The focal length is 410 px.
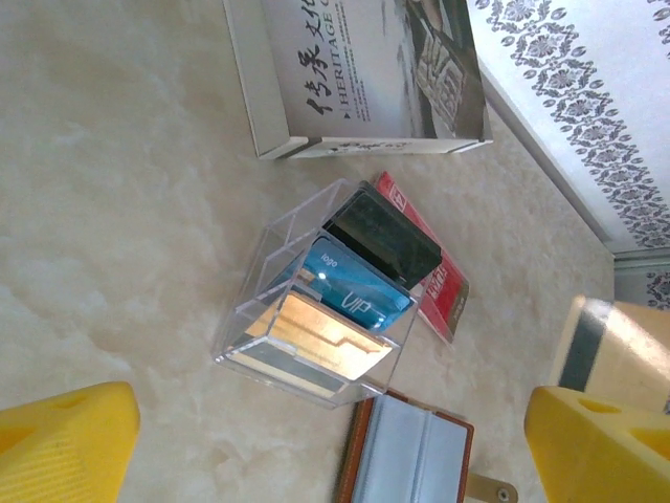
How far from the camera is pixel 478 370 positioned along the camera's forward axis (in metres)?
0.434

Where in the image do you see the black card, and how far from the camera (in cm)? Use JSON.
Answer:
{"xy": [382, 234], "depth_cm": 25.9}

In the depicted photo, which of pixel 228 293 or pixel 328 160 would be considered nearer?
pixel 228 293

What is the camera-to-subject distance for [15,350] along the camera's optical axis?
0.183 meters

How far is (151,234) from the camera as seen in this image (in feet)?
0.749

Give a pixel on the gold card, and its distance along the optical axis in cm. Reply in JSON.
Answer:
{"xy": [309, 329], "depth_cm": 24.3}

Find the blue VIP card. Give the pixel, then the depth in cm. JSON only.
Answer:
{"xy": [350, 286], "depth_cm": 25.6}

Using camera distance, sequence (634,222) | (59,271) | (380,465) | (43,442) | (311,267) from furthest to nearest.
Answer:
1. (634,222)
2. (380,465)
3. (311,267)
4. (59,271)
5. (43,442)

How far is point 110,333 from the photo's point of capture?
209 millimetres

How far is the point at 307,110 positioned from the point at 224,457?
0.713 feet

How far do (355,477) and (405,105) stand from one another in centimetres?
28.8

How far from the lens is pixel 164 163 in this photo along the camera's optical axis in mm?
238

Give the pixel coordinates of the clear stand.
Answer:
(263, 275)

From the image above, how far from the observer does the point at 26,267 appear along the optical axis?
0.620ft

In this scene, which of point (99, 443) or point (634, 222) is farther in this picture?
point (634, 222)

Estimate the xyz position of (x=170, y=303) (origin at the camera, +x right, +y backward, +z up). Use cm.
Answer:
(-8.9, -23.0, -2.7)

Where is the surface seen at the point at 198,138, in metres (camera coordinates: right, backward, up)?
(-0.080, -0.253, 0.072)

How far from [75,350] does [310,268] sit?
126 mm

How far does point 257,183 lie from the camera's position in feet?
0.912

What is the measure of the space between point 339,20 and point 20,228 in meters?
0.239

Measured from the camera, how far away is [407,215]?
1.210 ft
